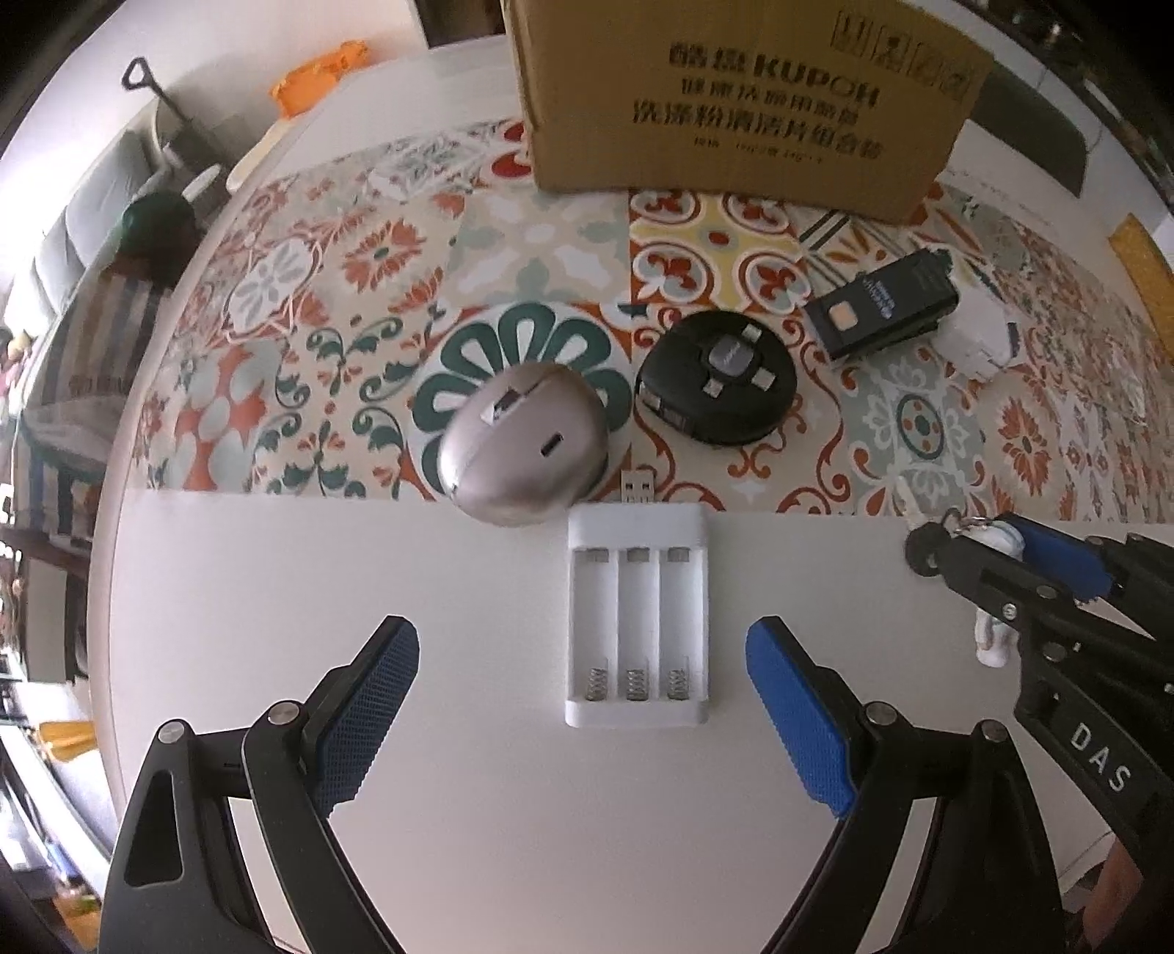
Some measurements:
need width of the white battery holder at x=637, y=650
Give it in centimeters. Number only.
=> 4.6
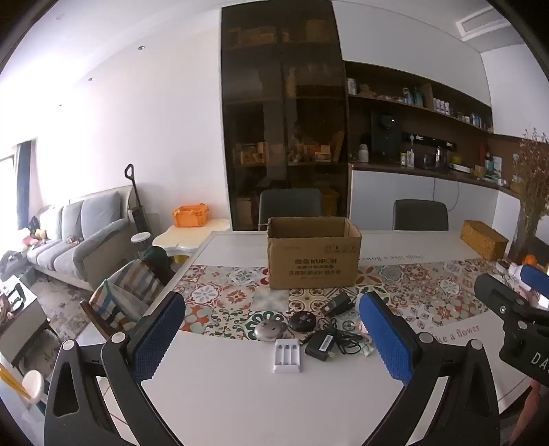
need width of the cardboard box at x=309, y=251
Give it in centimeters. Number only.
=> 22.6
